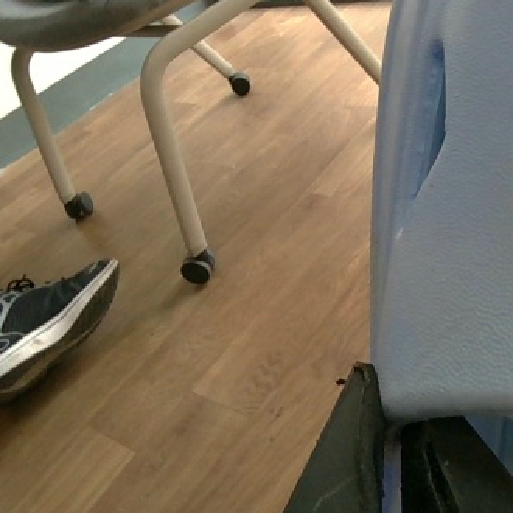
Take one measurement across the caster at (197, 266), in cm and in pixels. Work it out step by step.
True size ≈ 6.2 cm
Edges: (190, 282), (207, 248)
Size in the image = √((207 − 190)² + (282 − 248)²) = 38 px
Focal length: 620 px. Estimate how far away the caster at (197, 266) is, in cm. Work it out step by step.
Depth = focal length × true size / size in the image = 620 × 6.2 / 38 = 101.2 cm
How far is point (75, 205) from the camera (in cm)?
126.0
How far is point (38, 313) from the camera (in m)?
0.87
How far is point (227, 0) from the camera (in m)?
0.83
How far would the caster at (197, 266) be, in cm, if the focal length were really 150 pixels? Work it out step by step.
Depth = focal length × true size / size in the image = 150 × 6.2 / 38 = 24.5 cm
